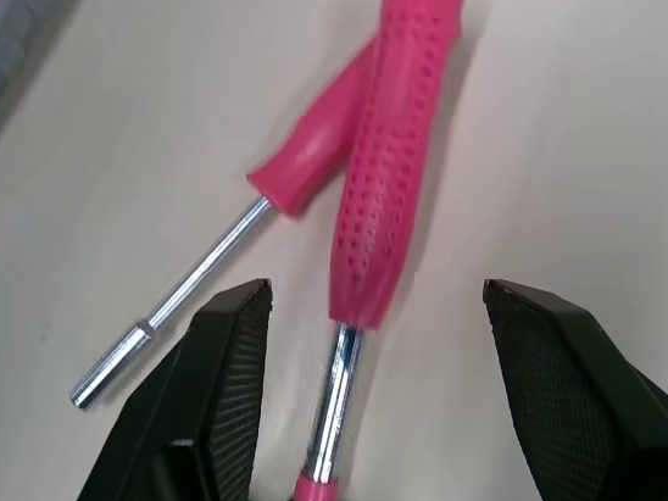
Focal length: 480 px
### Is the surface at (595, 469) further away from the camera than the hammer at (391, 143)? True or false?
false

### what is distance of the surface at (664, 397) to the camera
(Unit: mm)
63

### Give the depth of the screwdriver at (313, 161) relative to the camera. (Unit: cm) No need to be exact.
15

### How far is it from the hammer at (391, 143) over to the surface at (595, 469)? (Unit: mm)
96

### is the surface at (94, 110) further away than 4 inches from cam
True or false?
true

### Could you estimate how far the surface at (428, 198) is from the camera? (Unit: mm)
157

